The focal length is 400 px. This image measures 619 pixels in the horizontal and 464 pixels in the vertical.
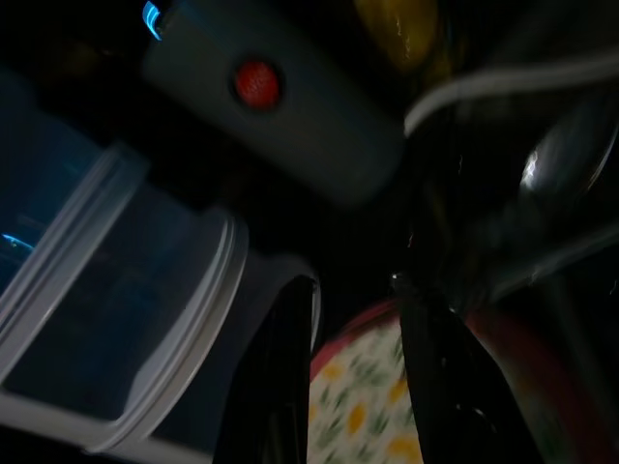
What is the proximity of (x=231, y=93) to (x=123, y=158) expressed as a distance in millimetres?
113

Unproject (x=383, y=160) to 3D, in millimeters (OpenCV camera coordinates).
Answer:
(70, -69, 386)

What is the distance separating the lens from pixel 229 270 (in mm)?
281

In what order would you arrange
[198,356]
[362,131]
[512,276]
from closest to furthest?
[512,276] < [198,356] < [362,131]

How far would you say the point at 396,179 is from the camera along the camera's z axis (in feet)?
1.285

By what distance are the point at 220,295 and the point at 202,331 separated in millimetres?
27

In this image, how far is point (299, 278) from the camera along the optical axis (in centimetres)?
10.2

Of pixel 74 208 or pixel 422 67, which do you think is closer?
pixel 74 208

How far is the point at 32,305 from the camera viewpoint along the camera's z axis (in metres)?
0.222

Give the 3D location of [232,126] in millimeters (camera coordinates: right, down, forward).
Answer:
(-74, -96, 357)

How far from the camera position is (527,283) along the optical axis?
194mm

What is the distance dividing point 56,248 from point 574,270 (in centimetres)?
27.7

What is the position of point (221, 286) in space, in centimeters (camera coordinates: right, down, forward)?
(-6.5, 3.9, 27.6)

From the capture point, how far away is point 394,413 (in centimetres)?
22.3

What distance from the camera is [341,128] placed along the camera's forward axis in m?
0.362

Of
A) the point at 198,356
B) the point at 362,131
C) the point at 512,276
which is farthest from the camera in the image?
the point at 362,131

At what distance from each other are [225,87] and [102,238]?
16.2 centimetres

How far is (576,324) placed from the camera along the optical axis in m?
0.171

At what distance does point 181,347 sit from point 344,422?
0.393ft

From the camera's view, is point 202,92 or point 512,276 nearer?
point 512,276

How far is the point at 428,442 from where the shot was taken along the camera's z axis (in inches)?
2.76

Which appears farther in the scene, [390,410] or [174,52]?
[174,52]

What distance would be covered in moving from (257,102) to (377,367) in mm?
232
